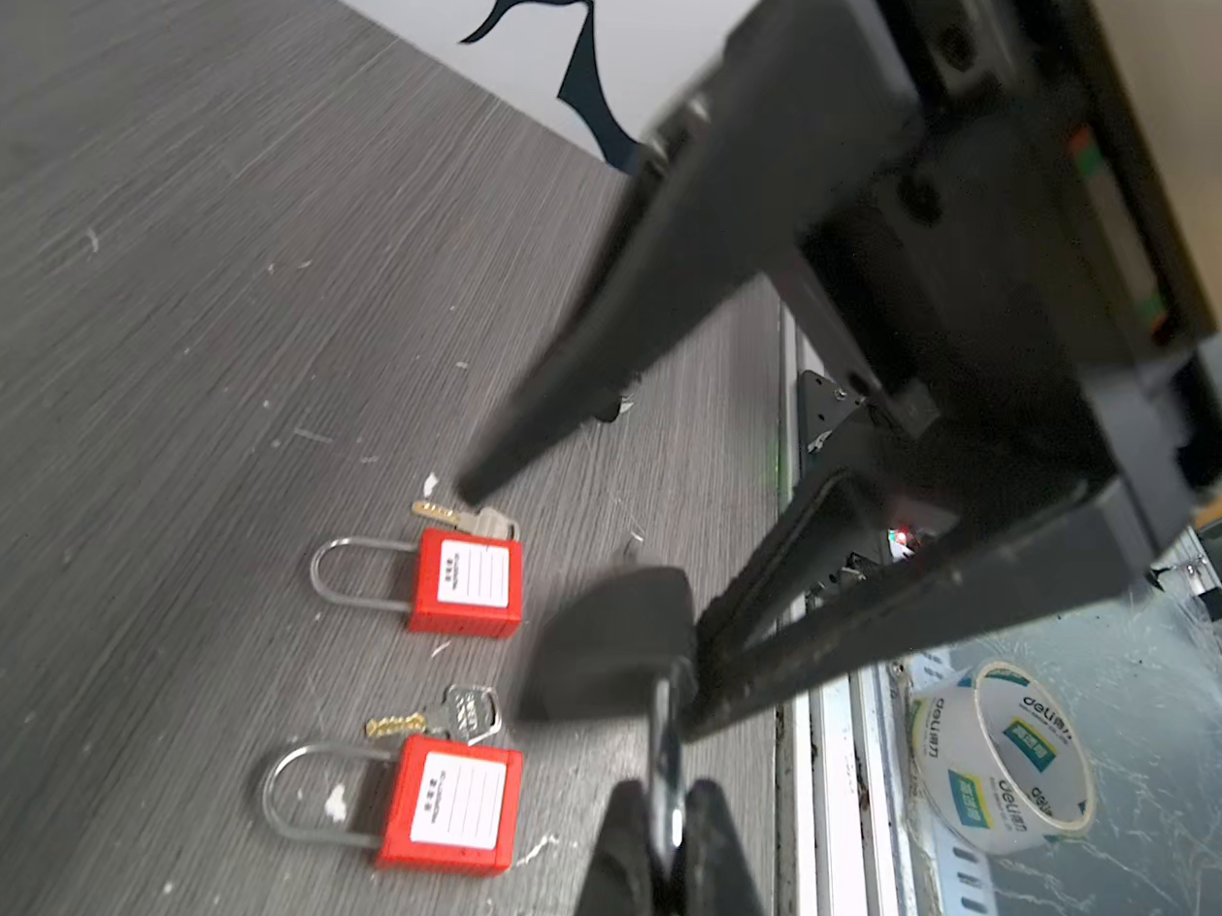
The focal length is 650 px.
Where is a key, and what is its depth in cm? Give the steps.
Pixel: (492, 529)
Endpoints: (417, 515), (518, 525)
Apparent size = √((518 - 417)² + (525 - 515)²) = 101 px
Physical size ≈ 4.9 cm
Depth = focal length · physical size / apparent size = 650 · 4.9 / 101 = 31.5 cm
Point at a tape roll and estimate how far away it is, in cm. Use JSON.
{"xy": [1016, 731], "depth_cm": 40.0}
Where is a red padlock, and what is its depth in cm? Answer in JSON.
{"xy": [466, 602], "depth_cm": 28.0}
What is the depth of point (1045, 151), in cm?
8.1
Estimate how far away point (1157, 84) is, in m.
0.08
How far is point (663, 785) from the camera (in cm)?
8.6
